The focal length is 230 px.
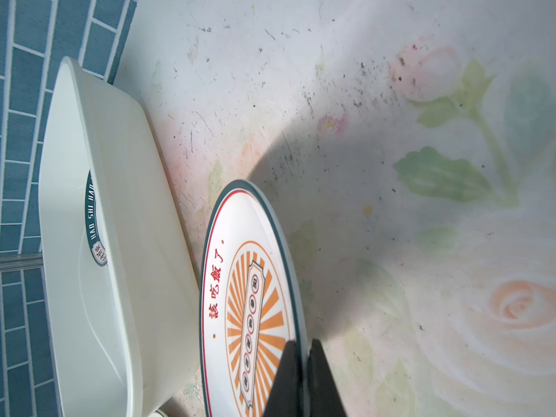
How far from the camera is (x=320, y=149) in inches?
7.54

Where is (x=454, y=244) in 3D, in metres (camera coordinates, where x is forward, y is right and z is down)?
(0.129, 0.105, 0.020)

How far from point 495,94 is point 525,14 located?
0.037 meters

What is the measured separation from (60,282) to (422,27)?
629mm

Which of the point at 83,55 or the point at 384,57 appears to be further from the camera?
the point at 83,55

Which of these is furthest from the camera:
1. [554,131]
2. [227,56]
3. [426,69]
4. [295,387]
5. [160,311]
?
[227,56]

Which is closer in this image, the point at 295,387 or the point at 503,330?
the point at 295,387

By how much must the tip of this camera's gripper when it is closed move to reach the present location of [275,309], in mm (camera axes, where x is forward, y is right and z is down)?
(34, -9, -3)

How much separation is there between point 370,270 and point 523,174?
0.324 ft

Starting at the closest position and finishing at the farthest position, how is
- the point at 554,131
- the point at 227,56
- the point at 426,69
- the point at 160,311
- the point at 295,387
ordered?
the point at 295,387
the point at 554,131
the point at 426,69
the point at 160,311
the point at 227,56

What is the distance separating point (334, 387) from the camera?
0.216 feet

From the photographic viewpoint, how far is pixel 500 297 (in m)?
0.114

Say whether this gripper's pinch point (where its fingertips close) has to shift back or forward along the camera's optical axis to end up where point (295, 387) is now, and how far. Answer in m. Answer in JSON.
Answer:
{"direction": "back", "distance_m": 0.024}

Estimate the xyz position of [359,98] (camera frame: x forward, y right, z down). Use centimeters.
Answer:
(17.0, 6.1, -7.6)

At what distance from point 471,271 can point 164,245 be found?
0.902ft

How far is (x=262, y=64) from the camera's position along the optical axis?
0.238 m

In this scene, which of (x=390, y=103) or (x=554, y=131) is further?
(x=390, y=103)

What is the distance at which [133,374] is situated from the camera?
0.198 m

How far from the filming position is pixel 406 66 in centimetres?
14.9

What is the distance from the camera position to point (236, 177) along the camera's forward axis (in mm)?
259

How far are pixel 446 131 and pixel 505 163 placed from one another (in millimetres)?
34

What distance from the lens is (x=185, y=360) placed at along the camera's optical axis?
9.57 inches

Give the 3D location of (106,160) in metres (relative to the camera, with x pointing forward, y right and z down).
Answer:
(0.273, -0.182, -0.047)

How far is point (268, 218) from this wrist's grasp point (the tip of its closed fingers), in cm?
5.3

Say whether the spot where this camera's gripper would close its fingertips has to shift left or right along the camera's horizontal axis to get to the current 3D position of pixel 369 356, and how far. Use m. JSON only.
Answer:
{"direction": "right", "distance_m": 0.058}

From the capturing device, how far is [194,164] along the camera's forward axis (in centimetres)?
31.2

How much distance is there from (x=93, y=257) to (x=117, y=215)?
0.319 m
